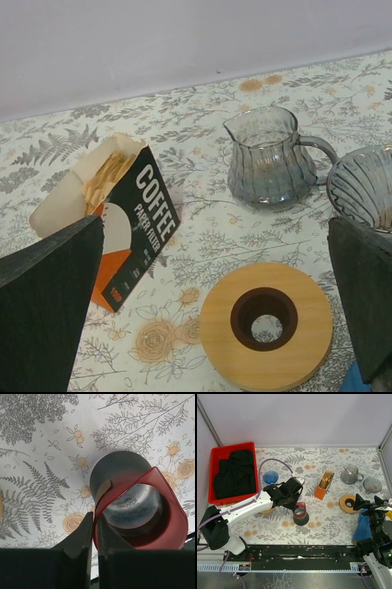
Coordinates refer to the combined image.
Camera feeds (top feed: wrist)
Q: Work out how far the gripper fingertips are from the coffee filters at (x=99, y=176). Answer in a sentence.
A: That's about 29.1 cm.
